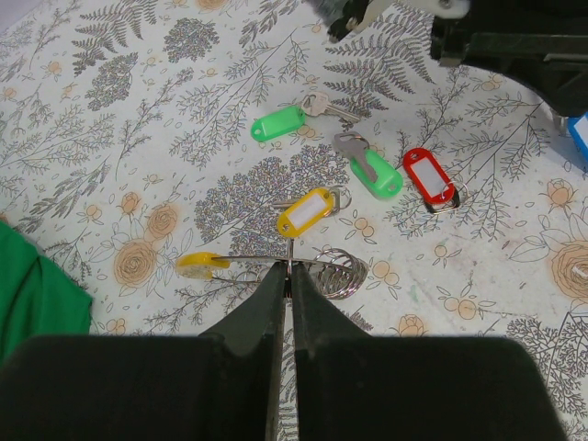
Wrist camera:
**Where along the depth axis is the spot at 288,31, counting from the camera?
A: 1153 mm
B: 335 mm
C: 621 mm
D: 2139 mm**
B

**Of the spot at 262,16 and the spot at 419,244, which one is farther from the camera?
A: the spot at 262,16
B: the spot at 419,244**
A

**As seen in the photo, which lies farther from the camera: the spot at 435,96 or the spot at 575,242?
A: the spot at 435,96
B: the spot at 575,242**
A

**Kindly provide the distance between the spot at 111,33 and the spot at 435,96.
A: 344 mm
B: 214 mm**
A

